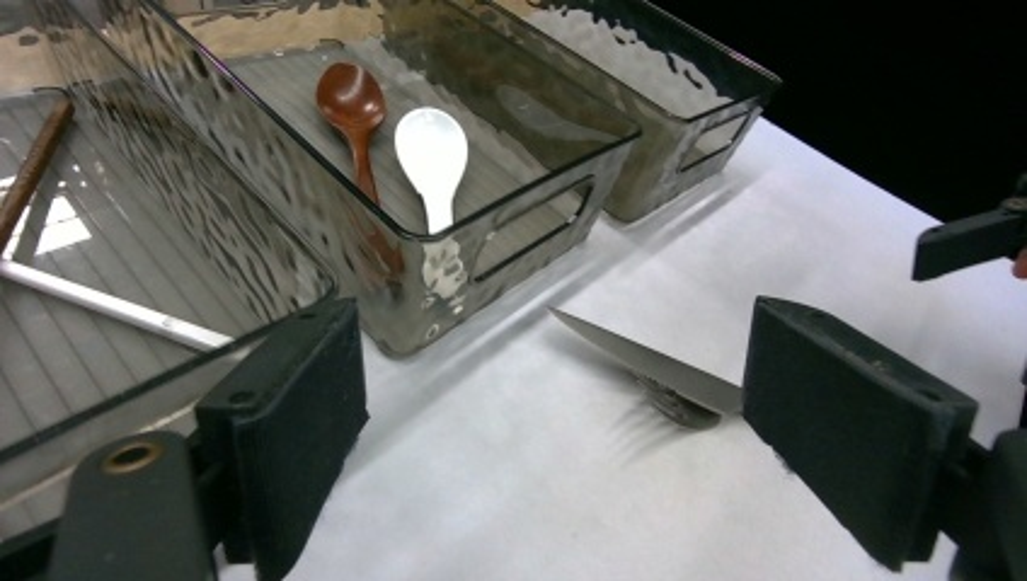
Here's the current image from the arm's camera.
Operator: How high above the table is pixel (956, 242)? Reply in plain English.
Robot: It's 9.1 centimeters up.
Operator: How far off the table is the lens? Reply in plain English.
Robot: It's 19.9 centimeters up.
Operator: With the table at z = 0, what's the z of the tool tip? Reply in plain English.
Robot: The drop is 11.4 centimeters.
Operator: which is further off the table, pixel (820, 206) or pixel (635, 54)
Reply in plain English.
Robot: Pixel (635, 54) is higher.
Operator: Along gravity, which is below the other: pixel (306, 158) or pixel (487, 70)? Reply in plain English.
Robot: It's pixel (487, 70).
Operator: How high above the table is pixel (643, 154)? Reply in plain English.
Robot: Its height is 5.2 centimeters.
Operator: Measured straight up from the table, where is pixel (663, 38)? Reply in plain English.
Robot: It's 5.9 centimeters up.
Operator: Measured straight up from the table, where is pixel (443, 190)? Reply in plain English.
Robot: Its height is 1.6 centimeters.
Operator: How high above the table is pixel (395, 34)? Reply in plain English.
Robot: Its height is 2.5 centimeters.
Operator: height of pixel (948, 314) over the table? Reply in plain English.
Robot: It's 0.0 centimeters up.
